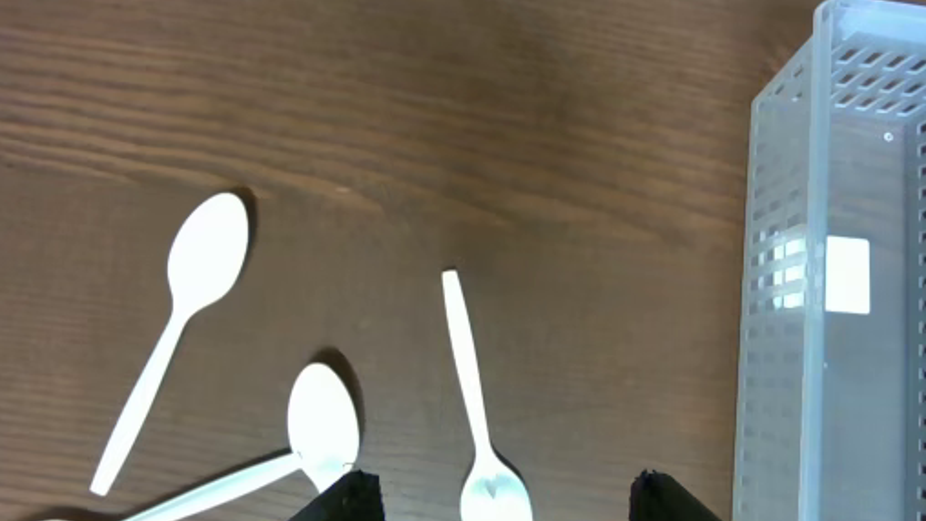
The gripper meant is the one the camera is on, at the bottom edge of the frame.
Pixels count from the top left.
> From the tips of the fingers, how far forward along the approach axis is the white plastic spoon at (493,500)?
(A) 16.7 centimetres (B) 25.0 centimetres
A
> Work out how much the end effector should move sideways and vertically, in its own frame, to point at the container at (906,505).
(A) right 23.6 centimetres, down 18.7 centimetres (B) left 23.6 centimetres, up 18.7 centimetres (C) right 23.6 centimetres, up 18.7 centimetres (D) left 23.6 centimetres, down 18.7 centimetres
A
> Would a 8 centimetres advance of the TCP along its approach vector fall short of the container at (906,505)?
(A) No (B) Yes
B
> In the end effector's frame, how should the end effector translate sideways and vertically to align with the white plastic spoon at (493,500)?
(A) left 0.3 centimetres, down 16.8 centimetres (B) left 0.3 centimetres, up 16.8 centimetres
A
